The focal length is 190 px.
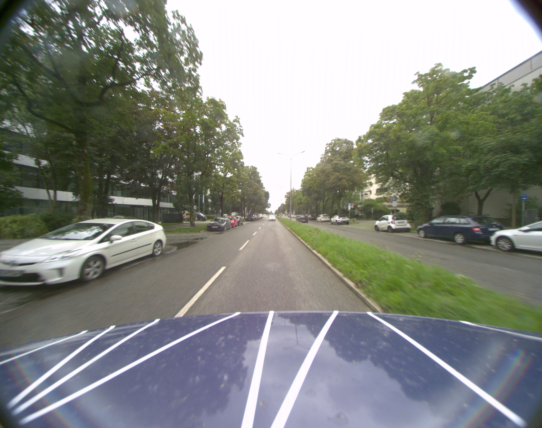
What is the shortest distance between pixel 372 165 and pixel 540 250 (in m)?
13.9

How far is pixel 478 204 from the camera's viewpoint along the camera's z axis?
783 inches

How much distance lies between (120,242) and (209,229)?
12607 millimetres

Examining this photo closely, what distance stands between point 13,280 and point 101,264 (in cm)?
140

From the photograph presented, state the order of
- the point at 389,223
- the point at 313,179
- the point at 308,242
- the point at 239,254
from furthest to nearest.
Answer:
the point at 313,179
the point at 389,223
the point at 308,242
the point at 239,254

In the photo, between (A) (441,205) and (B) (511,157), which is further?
(A) (441,205)

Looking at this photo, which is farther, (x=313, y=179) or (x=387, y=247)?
(x=313, y=179)

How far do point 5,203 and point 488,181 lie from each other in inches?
1249

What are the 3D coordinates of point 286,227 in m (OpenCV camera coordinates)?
(1.69, 1.26, 21.73)

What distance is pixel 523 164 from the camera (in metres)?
8.63

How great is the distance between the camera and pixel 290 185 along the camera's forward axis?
27204 millimetres

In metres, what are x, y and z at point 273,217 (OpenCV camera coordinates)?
(0.40, 0.26, 44.63)

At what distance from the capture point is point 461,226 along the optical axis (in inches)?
392

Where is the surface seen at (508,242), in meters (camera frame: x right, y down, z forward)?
(9.84, 1.09, 7.92)

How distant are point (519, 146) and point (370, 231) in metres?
10.8

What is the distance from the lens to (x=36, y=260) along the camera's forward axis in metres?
4.15

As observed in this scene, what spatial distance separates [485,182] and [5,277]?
62.5ft

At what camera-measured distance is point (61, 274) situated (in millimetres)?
4171

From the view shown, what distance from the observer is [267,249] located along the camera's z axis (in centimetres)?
894

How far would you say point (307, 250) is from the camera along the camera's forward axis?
8122 mm

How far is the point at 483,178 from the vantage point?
35.3 feet

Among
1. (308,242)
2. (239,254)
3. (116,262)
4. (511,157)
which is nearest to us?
(116,262)

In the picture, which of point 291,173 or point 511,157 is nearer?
point 511,157
